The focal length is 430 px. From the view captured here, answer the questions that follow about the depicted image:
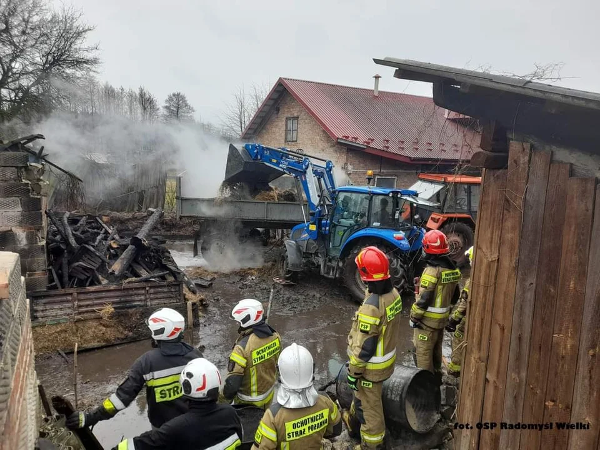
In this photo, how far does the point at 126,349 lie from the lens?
21.4 ft

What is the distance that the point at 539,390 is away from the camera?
2.57 meters

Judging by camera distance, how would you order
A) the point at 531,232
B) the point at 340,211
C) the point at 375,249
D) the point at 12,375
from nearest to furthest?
the point at 12,375 → the point at 531,232 → the point at 375,249 → the point at 340,211

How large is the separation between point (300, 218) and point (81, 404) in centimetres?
733

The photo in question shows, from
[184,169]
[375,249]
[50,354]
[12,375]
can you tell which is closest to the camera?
[12,375]

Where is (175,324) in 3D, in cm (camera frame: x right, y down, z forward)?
(-98, 78, 338)

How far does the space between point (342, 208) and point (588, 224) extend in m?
7.01

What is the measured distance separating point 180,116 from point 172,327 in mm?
47667

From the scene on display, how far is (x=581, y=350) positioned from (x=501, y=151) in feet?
4.31

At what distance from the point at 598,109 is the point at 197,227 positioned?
11.2m

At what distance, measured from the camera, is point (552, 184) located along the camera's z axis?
8.05 feet

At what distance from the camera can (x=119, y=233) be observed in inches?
399

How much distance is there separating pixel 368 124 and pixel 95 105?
115 feet

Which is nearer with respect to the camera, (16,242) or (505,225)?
(505,225)

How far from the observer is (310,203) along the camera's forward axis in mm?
9633

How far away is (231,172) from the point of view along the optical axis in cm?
1112

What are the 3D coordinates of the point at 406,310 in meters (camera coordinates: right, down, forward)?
(2.17, 1.75, 8.71)

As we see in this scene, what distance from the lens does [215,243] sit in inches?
448

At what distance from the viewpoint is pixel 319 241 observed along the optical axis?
31.5ft

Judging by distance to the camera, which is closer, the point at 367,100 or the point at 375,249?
the point at 375,249

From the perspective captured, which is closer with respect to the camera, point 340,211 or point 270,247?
point 340,211

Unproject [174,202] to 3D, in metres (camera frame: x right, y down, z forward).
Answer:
(-5.19, -0.94, 17.59)

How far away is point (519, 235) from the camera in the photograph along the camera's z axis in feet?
8.74
